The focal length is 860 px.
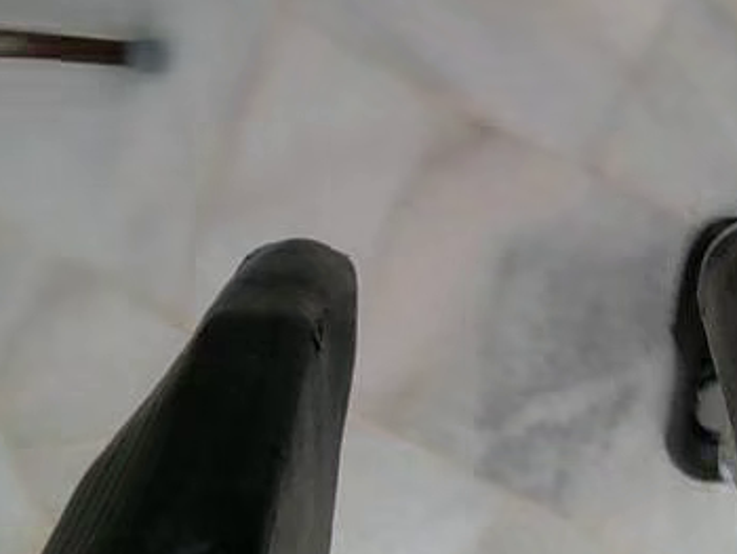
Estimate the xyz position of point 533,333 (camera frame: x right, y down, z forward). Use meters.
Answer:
(0.125, 0.042, 0.635)

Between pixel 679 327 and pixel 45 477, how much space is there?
56.8cm

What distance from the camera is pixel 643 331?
0.62 m

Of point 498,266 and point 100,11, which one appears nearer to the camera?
point 498,266

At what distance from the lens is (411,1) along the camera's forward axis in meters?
0.64

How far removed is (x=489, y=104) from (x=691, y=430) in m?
0.28

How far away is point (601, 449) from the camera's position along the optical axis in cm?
63.1

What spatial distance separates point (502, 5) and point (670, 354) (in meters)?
0.29

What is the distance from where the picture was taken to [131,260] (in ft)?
2.42

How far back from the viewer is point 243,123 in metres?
0.68

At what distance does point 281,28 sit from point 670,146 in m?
0.31

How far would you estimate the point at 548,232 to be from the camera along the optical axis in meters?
0.63

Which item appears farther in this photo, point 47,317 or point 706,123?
point 47,317

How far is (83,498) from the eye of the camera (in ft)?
0.25

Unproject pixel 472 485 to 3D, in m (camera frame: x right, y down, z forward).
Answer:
(0.081, 0.157, 0.655)

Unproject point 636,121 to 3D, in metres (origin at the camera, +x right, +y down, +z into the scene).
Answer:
(0.199, -0.115, 0.609)

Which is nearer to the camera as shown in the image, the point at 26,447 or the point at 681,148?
the point at 681,148

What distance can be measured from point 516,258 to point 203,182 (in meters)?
0.26

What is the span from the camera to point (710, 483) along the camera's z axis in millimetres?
616

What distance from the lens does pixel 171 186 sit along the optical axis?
0.71 metres

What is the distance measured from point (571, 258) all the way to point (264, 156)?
24.9 centimetres
